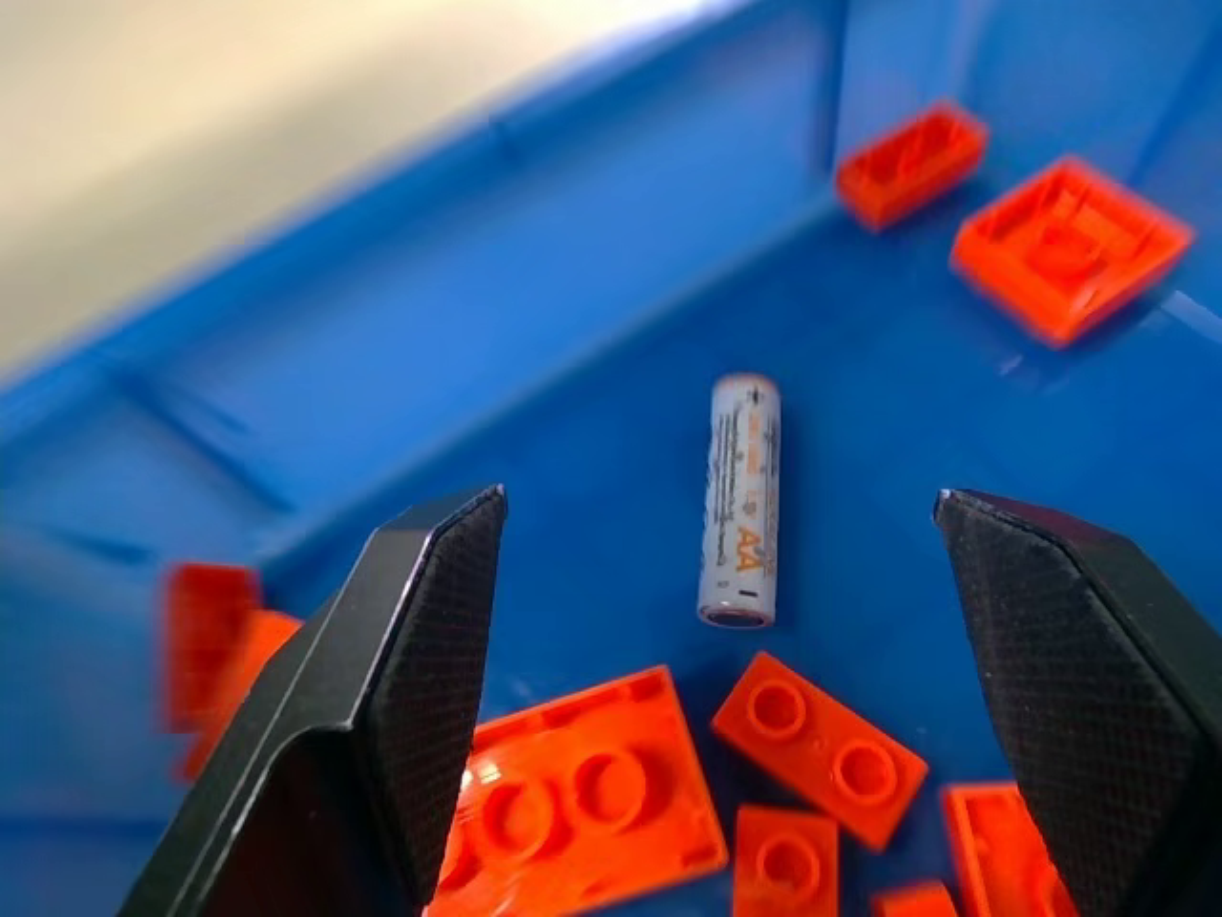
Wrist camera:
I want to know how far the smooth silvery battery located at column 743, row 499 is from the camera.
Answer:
The z-distance from the camera to the smooth silvery battery located at column 743, row 499 is 14.5 cm.
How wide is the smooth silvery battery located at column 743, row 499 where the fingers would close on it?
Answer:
Measured across, the smooth silvery battery located at column 743, row 499 comes to 1.4 cm.
